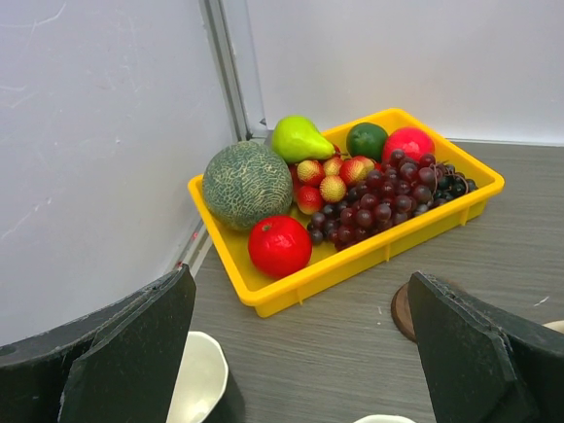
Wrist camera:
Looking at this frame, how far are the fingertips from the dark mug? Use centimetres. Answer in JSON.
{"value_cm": 25.9}

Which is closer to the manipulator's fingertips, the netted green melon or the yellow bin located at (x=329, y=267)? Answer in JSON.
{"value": "yellow bin"}

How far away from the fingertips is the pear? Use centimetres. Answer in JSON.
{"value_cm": 39.2}

